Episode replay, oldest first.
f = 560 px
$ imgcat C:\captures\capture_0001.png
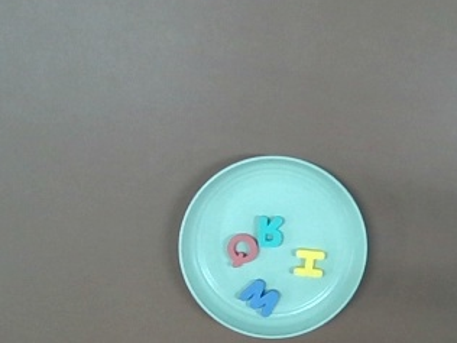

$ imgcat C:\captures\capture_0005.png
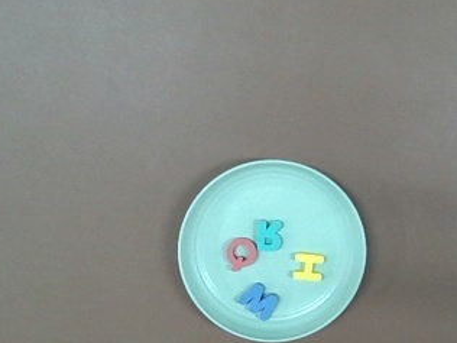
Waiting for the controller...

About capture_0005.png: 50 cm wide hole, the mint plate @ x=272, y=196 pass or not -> yes
